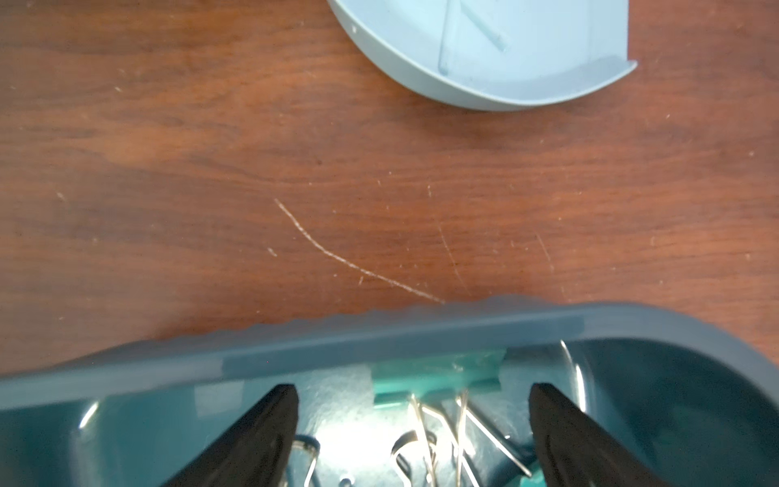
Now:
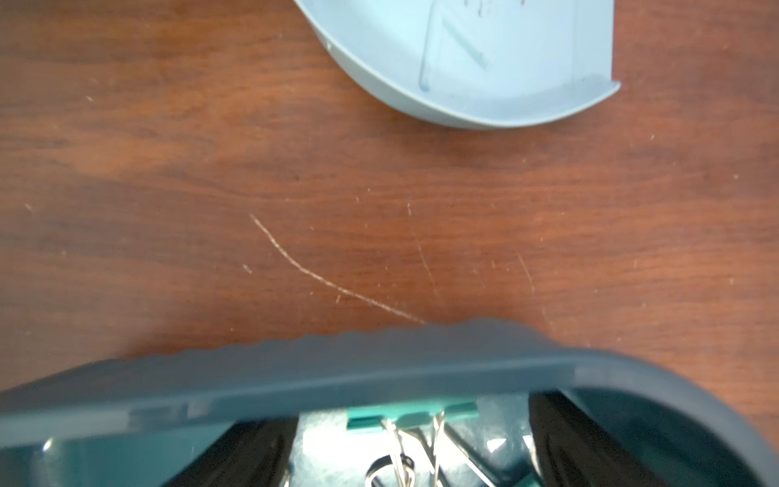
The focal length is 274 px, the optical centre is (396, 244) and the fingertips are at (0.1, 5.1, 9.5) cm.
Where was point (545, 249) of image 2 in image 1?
[563, 228]
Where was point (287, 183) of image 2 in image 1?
[310, 167]
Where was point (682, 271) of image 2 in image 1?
[698, 248]
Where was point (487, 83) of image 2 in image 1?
[505, 65]
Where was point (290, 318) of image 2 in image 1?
[314, 299]
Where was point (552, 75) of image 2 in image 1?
[569, 56]
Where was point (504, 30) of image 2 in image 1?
[521, 13]
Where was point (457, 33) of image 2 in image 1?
[476, 18]
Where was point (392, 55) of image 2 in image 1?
[412, 39]
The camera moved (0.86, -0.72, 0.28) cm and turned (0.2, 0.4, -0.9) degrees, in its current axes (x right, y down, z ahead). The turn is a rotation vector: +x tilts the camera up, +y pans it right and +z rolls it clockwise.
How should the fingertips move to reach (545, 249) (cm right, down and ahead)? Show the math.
Same point in image 1: (563, 228)
Lens distortion: small
Corrected for the turn = (563, 228) rotated by (-0.2, -0.4, 0.9) degrees = (561, 232)
Shift in y = 232 - 249 = -17 px
Pixels from centre = 232 - 244 = -12 px
Depth = (focal length · move down - pixels from centre · move ahead) / shift = (274 · (-0.72) - (-12) · 0.28) / (-17) = (-197.28 - (-3.36)) / (-17) = -193.92 / (-17) = 11.4 cm
Right of the camera = (x - centre x) · depth / focal length = (545 - 396) · 11.4 / 274 = 6.2 cm
Down from the camera = (y - centre y) · depth / focal length = (249 - 244) · 11.4 / 274 = 0.2 cm
Offset = (right, down, depth) - fingertips = (6.2, 0.2, 11.4) - (0.1, 5.1, 9.5) = (6.1, -4.9, 1.9) cm
Would closing now pinch that exact spot? no
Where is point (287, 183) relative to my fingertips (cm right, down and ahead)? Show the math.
Same point in image 1: (310, 167)
Lens distortion: small
Corrected for the turn = (310, 167) rotated by (-0.2, -0.4, 0.9) degrees = (309, 167)
Shift in x = 309 - 287 = 22 px
Pixels from centre = 309 - 396 = -87 px
Depth = (focal length · move right - pixels from centre · move ahead) / shift = (274 · 0.86 - (-87) · 0.28) / 22 = (235.64 - (-24.36)) / 22 = 260 / 22 = 11.8 cm
Right of the camera ≈ -4.8 cm
Down from the camera ≈ -2.5 cm
Offset = (right, down, depth) - fingertips = (-4.8, -2.5, 11.8) - (0.1, 5.1, 9.5) = (-4.9, -7.6, 2.3) cm
Would closing now pinch that exact spot? no
